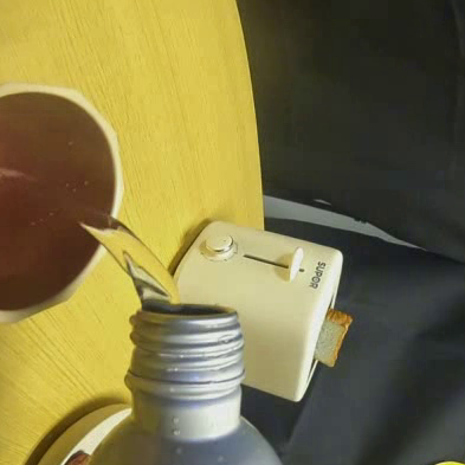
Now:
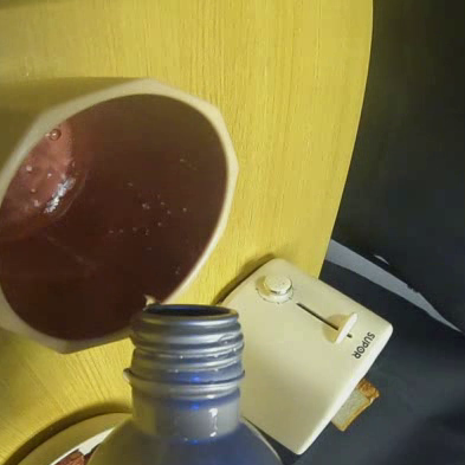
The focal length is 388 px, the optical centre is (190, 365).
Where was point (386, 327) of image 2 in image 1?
[334, 253]
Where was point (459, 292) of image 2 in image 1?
[403, 212]
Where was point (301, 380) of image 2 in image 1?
[268, 325]
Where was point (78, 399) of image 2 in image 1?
[67, 401]
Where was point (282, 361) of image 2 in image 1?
[246, 312]
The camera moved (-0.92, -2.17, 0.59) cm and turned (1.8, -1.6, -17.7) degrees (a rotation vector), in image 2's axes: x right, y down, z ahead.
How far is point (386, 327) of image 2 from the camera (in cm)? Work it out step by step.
In image 1: (334, 253)
Lens distortion: too large to triangulate
Depth ≈ 34.3 cm
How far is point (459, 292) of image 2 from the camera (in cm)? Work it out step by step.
In image 1: (403, 212)
Lens distortion: too large to triangulate
Depth ≈ 75.9 cm
